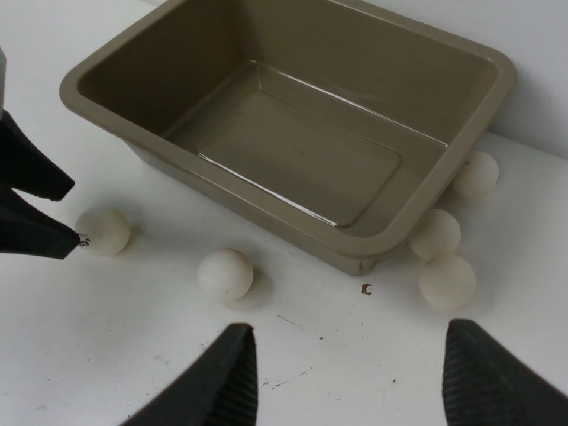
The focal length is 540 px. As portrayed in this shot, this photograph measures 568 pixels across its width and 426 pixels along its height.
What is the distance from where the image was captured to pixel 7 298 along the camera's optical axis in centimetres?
43.6

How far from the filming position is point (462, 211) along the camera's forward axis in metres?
0.446

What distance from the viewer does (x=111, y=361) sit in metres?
0.396

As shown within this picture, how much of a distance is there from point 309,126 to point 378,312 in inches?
8.09

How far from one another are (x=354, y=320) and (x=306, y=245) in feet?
0.229

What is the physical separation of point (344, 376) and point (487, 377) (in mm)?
298

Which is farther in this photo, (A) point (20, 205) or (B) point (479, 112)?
(B) point (479, 112)

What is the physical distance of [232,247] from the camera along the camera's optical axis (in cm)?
44.5

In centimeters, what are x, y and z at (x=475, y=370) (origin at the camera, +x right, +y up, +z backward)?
(3.4, -2.8, -9.2)

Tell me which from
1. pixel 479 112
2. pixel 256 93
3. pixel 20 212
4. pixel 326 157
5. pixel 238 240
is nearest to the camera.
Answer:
pixel 20 212

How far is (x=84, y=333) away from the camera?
0.411 m

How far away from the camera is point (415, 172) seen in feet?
1.556

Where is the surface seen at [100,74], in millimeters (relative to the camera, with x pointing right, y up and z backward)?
(-150, 114, -463)

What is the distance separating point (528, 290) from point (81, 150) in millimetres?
414

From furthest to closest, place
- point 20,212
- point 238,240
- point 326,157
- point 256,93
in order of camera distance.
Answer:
point 256,93
point 326,157
point 238,240
point 20,212

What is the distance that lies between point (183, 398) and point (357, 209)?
0.380 meters

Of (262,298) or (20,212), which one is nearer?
(20,212)

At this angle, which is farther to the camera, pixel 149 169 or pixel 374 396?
pixel 149 169

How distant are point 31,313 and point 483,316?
34.0 centimetres

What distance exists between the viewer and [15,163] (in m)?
0.412

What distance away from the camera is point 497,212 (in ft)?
1.454

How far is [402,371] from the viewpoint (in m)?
0.370

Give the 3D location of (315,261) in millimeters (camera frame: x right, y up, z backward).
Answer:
(25, -39, -430)
